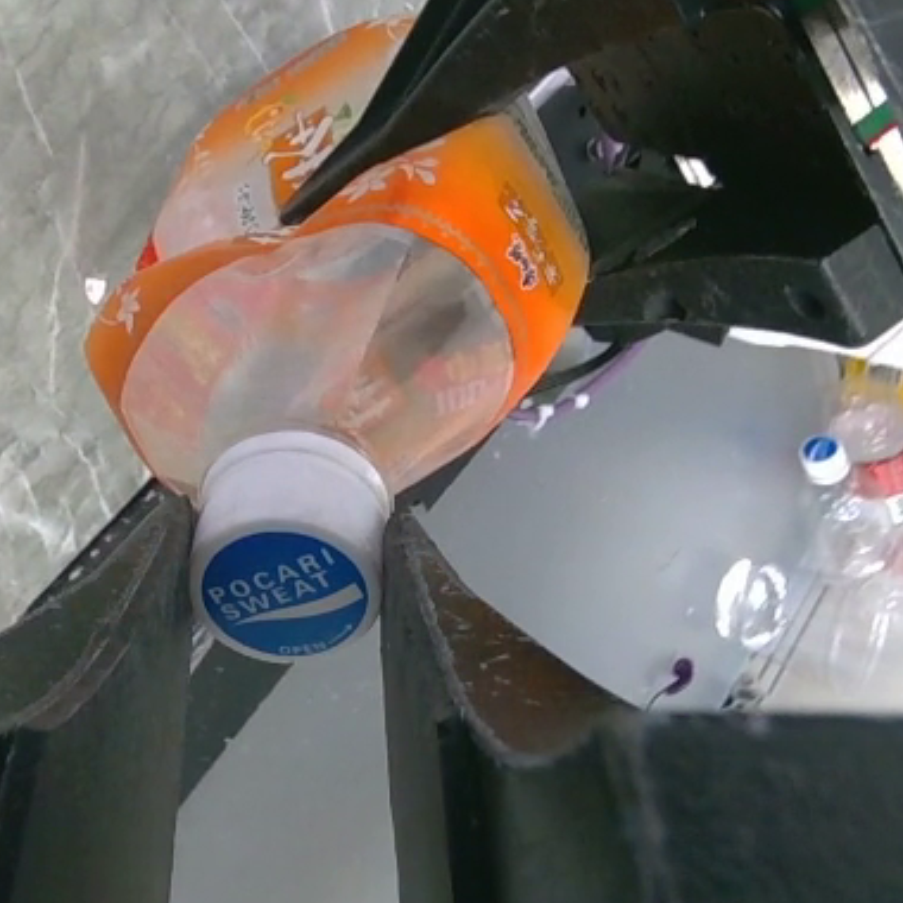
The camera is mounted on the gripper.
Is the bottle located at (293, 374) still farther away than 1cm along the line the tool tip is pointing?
Yep
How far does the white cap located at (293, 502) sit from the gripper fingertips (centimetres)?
About 1.7cm
